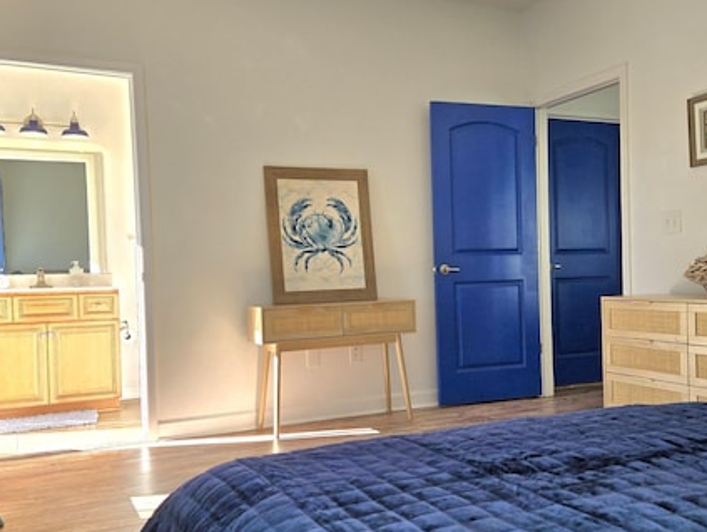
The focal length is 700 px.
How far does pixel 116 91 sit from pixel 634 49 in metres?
4.05

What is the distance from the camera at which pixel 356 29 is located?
15.6ft

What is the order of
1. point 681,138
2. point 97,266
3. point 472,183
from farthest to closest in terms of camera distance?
point 97,266 → point 472,183 → point 681,138

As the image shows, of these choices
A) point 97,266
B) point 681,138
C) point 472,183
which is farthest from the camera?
point 97,266

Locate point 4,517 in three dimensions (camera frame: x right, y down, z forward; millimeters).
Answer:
(-1414, 1021, 2872)

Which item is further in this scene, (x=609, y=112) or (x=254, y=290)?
(x=609, y=112)

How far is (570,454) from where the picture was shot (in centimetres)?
118

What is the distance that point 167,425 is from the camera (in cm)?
419

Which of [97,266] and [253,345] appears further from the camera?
[97,266]

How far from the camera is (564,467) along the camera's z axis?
1.11 m

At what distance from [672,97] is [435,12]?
179 cm

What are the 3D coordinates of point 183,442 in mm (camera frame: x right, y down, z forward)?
(-983, 1021, 4071)

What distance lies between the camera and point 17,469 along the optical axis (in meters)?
3.64

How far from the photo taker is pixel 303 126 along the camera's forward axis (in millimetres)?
4598

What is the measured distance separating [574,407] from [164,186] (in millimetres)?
2989

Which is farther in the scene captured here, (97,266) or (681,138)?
(97,266)

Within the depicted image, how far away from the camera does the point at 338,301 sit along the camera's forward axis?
451 cm

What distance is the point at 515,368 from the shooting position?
504 cm

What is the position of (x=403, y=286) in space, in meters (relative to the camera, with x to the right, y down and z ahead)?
(0.35, 0.15, 4.84)

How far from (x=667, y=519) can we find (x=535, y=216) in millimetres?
4473

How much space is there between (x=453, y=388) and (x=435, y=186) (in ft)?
4.65

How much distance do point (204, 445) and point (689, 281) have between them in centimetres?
289

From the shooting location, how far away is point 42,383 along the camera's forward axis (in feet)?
16.5
